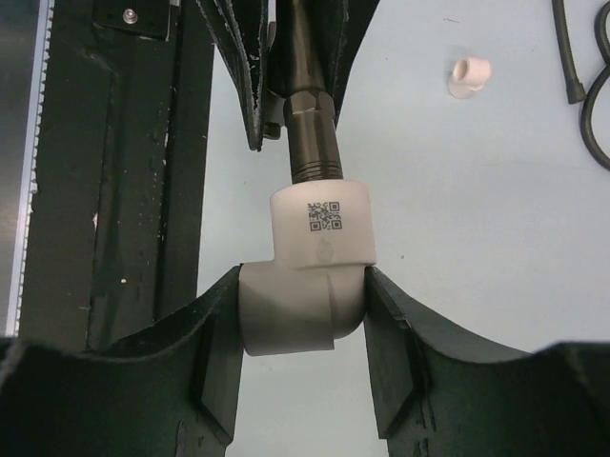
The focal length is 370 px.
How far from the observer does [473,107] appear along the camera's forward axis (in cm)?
51.2

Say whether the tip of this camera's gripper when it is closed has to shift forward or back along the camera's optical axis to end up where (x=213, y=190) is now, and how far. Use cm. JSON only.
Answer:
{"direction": "forward", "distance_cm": 25.8}

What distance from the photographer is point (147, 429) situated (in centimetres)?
6.0

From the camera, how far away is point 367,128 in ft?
1.525

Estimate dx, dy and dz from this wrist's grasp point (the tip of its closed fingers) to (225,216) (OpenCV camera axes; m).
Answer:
(-0.091, -0.032, 0.261)

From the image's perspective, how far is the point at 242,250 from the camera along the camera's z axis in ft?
1.358

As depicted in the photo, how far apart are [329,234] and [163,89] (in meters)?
0.347

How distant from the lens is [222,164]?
1.352ft

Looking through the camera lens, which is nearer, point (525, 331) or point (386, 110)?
point (386, 110)

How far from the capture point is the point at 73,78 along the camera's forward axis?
14.50 inches

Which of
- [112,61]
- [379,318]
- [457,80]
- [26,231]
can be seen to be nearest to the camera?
[379,318]

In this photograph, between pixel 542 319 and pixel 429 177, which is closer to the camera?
pixel 429 177

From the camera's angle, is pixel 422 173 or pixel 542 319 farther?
pixel 542 319

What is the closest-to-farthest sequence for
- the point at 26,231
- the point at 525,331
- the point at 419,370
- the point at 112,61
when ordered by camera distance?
the point at 419,370, the point at 26,231, the point at 112,61, the point at 525,331

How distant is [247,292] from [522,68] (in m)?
0.595

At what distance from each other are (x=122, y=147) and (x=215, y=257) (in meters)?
0.148

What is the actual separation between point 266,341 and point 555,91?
2.070 feet

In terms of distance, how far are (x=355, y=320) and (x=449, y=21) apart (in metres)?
0.525

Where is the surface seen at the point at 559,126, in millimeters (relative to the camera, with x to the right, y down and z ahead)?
(378, -158, 557)

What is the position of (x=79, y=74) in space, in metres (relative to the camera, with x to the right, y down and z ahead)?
(-0.231, -0.157, 0.370)

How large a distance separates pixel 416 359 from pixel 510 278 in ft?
1.696

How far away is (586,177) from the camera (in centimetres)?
56.9

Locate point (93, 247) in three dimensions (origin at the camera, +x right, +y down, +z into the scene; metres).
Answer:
(-0.213, 0.016, 0.366)

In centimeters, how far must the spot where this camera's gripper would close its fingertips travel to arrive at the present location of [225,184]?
28.6

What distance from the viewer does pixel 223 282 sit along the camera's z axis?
121 millimetres

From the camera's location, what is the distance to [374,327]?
0.381 feet

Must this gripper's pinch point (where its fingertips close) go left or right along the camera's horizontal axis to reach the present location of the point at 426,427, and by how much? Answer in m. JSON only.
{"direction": "right", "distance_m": 0.024}
